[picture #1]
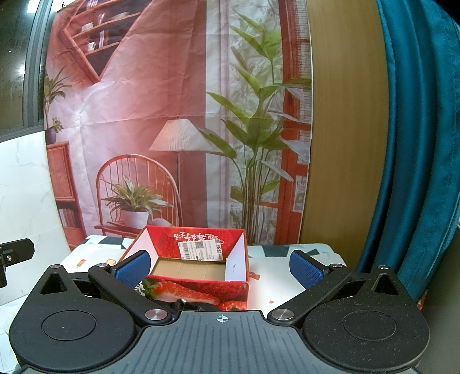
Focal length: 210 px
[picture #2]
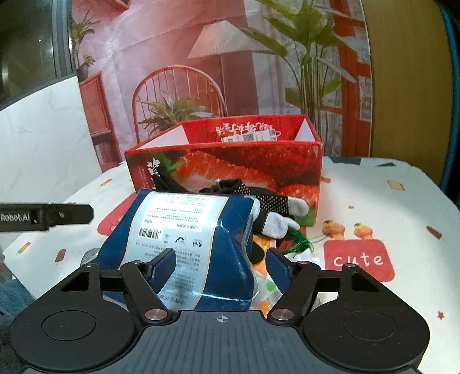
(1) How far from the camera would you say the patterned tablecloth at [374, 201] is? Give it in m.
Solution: 0.332m
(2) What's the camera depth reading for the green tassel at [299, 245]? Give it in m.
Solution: 0.247m
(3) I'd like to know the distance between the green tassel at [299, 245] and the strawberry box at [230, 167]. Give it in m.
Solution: 0.138m
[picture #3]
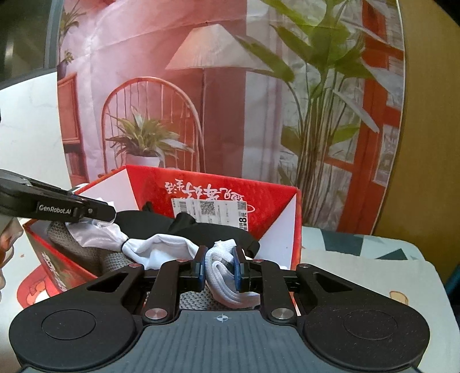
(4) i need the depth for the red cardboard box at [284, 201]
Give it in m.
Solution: 0.301m
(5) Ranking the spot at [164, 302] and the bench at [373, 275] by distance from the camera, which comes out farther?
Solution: the bench at [373, 275]
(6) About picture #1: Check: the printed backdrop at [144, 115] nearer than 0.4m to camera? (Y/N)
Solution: N
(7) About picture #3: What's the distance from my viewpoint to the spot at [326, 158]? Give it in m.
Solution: 0.474m
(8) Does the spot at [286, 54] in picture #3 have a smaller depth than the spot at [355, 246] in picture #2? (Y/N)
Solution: N
